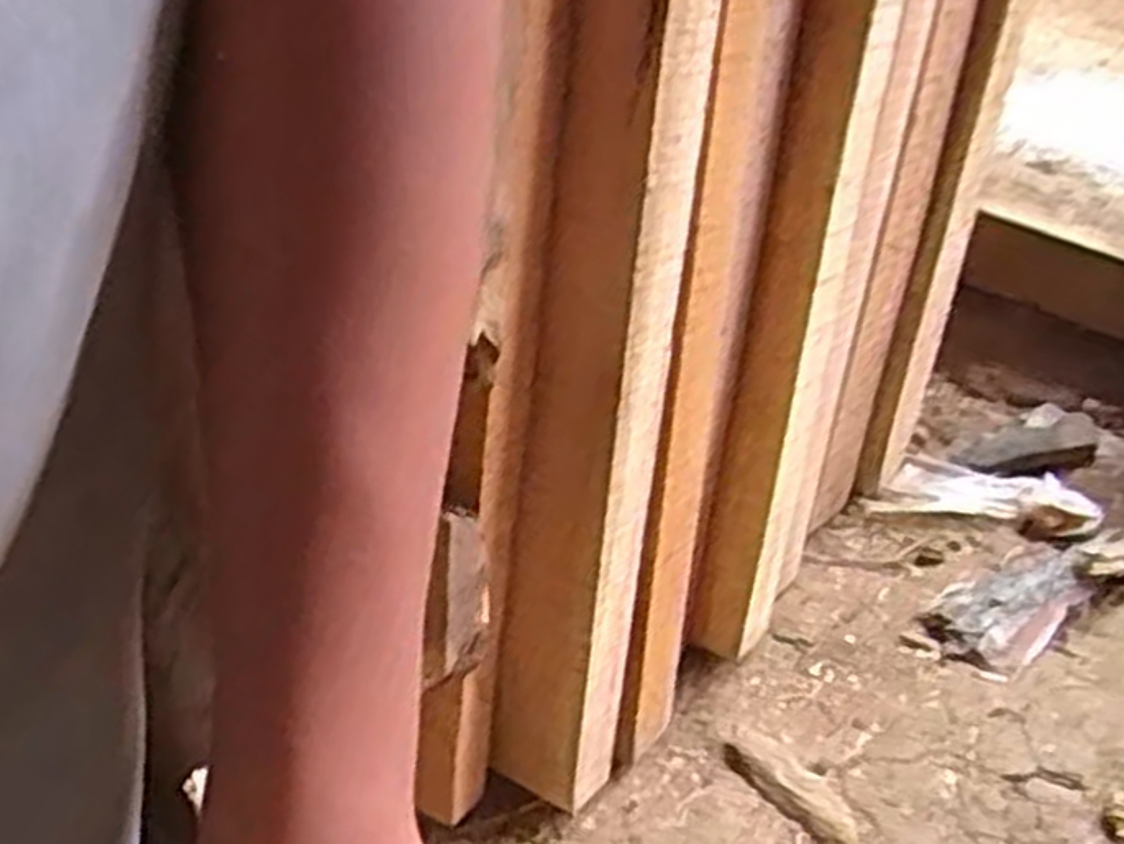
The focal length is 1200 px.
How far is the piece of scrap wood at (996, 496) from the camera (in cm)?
77.1
